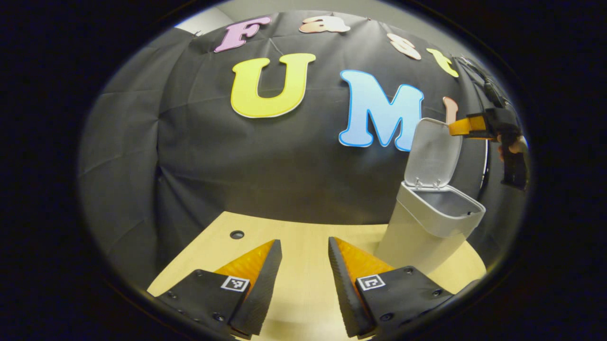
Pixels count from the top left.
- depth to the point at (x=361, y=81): 43 cm
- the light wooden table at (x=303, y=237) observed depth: 54 cm
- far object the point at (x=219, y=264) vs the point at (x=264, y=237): The point at (x=264, y=237)
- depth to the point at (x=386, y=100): 44 cm
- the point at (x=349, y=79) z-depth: 43 cm
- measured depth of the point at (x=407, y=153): 48 cm
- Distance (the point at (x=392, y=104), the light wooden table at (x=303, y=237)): 67 cm
